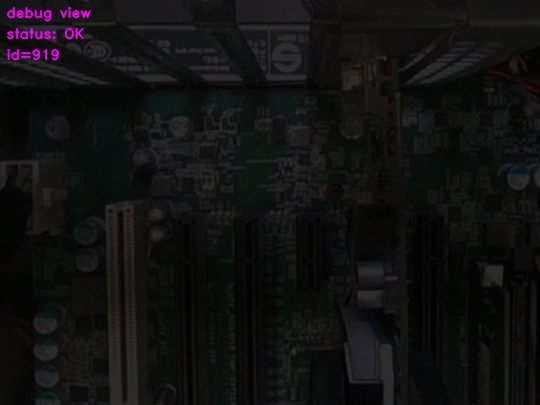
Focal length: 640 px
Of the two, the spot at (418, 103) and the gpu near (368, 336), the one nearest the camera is the gpu near (368, 336).
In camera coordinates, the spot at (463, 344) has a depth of 8.6 inches.
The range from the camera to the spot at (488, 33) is 4.3 inches.
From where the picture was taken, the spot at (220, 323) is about 8.7 inches away.
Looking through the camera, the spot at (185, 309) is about 8.7 inches away.
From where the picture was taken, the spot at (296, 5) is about 4.2 inches away.
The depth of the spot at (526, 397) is 8.6 inches.
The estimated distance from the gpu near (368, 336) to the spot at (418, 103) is 3.9 inches.
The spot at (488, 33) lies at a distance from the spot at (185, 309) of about 5.7 inches.
